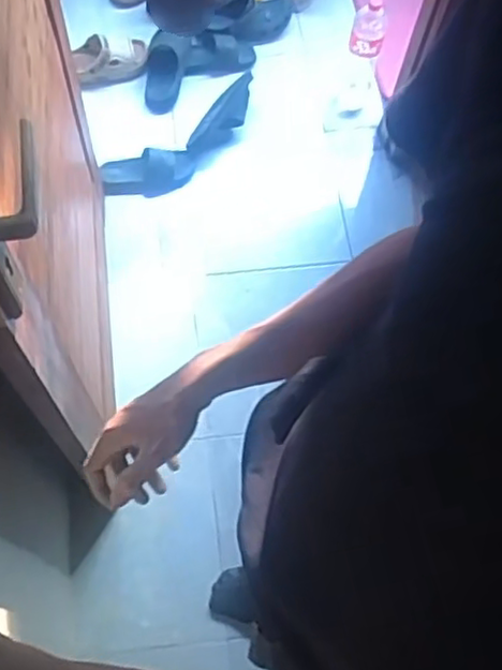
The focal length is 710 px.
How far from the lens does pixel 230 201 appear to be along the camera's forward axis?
2.01 meters

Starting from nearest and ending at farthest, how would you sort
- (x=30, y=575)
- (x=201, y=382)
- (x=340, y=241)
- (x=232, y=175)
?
(x=201, y=382)
(x=30, y=575)
(x=340, y=241)
(x=232, y=175)

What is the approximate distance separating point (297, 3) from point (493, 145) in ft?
2.64

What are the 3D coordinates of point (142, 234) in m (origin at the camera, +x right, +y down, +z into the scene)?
(-0.283, -0.262, 1.824)

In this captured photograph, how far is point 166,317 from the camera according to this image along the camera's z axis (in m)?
1.73

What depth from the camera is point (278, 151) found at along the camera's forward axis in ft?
6.66

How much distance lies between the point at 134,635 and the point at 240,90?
4.453ft

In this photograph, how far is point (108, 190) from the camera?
185.3cm

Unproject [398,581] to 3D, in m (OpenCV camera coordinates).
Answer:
(0.102, 0.171, 0.506)

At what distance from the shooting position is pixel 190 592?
57.62 inches

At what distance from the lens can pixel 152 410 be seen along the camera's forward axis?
0.61m

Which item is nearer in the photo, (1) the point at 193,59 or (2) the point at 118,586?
(2) the point at 118,586

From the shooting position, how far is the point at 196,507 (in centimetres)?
150.6

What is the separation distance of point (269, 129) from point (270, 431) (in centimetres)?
156.1

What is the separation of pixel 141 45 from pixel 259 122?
42.3cm

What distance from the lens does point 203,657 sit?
1431 mm

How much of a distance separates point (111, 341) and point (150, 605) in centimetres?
56.4

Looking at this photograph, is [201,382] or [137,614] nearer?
[201,382]

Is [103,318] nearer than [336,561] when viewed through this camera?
No

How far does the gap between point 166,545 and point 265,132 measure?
3.740ft

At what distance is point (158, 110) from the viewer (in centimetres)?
207.8

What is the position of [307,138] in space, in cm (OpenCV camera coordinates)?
(16.2, -56.7, 205.0)

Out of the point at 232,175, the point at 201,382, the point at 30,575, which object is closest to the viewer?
the point at 201,382
